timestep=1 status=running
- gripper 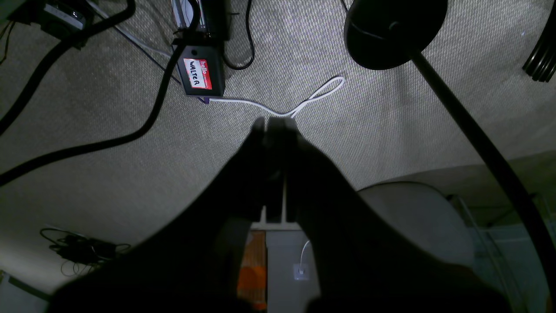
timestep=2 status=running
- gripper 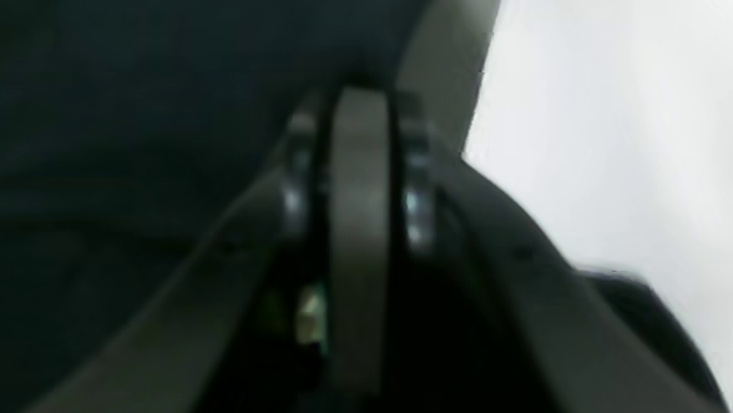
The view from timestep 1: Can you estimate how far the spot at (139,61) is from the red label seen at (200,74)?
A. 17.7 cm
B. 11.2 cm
A. 17.7 cm
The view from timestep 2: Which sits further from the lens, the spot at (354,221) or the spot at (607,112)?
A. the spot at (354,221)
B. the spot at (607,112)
B. the spot at (607,112)
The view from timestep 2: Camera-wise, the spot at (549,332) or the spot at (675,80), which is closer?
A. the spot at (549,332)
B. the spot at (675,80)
A. the spot at (549,332)
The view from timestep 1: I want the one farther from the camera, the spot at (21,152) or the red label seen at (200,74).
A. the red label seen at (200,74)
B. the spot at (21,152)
B. the spot at (21,152)
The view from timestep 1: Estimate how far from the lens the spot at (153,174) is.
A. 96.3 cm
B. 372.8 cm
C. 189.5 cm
A. 96.3 cm
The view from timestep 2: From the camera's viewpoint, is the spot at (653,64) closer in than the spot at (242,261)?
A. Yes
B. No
B. No
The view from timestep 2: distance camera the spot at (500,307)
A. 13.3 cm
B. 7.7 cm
B. 7.7 cm
